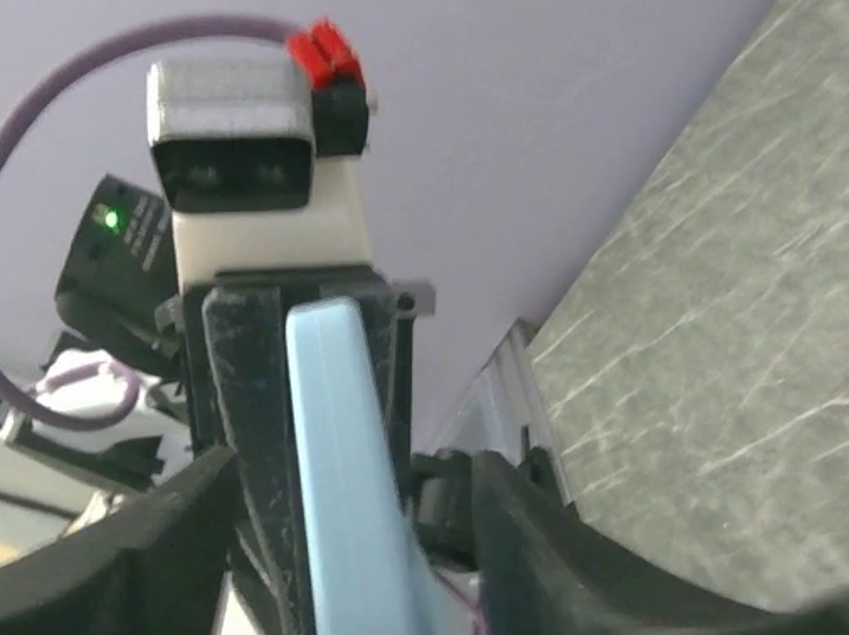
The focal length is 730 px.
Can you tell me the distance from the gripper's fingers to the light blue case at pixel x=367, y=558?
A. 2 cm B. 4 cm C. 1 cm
B.
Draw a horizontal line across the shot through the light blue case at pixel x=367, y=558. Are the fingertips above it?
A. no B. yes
B.
